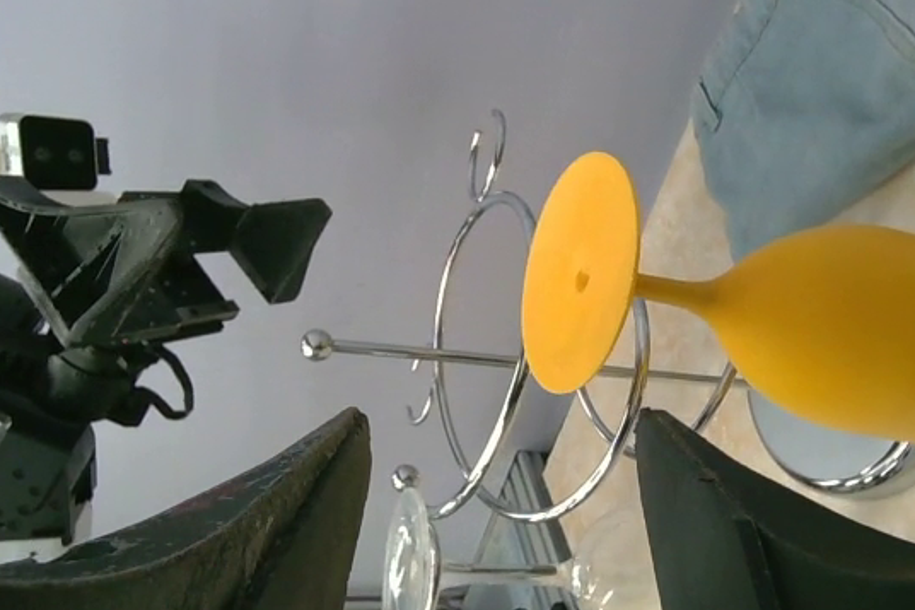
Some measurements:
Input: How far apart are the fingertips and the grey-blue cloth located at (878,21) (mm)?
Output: 329 mm
